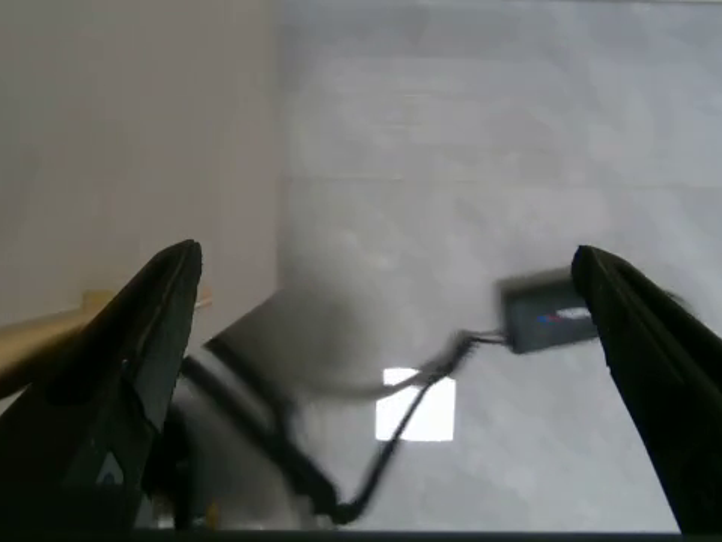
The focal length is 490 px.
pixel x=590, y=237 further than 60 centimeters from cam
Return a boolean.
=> True
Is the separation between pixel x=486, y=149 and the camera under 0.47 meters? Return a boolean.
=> False
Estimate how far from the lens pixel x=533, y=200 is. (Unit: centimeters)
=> About 78.7 centimeters
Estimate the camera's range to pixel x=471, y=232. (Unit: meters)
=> About 0.785 meters
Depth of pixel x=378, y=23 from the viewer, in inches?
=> About 29.9 inches
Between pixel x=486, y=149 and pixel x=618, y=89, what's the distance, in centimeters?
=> About 23.3 centimeters
